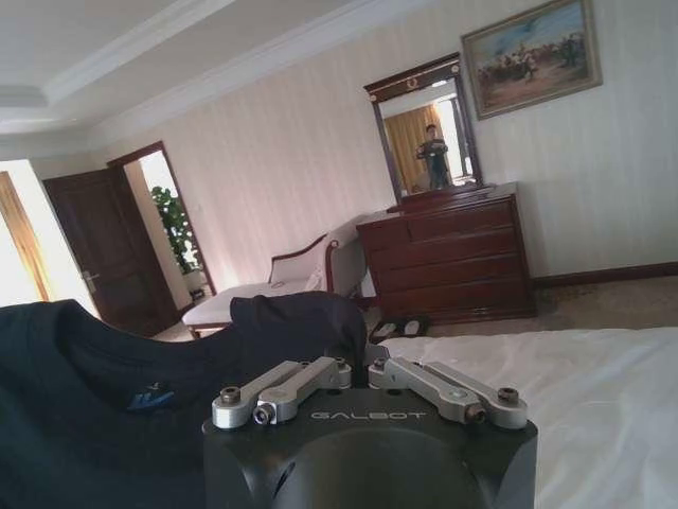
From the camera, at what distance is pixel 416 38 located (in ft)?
9.95

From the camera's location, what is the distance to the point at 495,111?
297.4 centimetres

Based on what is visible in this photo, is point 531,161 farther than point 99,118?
No

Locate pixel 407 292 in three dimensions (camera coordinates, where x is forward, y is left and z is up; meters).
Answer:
(3.206, -0.564, -0.264)

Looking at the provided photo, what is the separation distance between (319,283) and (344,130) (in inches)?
51.37

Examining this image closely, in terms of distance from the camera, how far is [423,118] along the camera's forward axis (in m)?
3.17

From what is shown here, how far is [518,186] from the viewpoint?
307.4cm

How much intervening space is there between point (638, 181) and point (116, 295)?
191.97 inches

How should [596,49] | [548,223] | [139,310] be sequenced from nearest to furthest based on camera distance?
[596,49] < [548,223] < [139,310]

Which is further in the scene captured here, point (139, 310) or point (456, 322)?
point (139, 310)

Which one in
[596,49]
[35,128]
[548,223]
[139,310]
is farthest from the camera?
[139,310]

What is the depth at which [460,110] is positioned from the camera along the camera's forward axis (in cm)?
303.8

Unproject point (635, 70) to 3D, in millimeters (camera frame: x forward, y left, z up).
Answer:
(2591, -1897, 1181)

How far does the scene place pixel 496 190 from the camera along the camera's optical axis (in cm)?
294.0

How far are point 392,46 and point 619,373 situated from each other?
2.77 metres

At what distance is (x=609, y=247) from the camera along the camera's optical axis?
2.96 metres

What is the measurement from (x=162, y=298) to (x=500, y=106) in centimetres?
416.0

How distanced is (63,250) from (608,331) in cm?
468.3

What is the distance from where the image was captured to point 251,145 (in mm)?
3883

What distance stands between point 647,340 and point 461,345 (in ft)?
1.86

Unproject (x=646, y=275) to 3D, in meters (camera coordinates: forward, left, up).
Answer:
(2.910, -2.214, -0.122)

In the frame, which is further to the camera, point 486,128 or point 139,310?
point 139,310

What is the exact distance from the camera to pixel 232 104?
3822 mm
